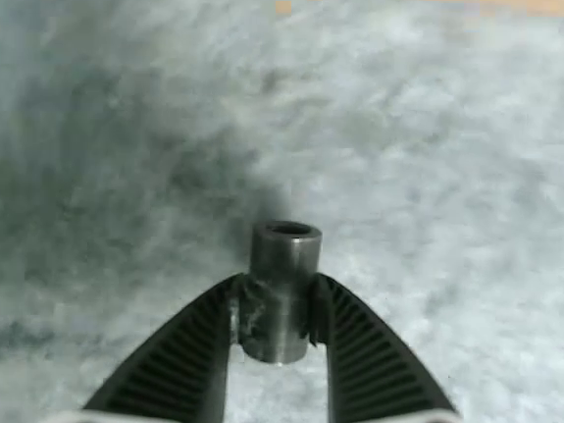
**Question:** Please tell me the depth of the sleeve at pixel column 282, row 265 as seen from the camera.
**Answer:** 11.1 cm

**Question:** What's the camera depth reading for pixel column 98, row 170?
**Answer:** 13.7 cm

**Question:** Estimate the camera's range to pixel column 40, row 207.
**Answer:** 13.9 cm

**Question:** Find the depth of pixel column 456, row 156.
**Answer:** 13.7 cm

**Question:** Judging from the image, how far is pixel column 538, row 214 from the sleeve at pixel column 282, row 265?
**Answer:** 8.7 cm

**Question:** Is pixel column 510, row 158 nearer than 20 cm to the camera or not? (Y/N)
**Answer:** Y

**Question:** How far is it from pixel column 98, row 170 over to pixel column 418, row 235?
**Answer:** 10.1 cm

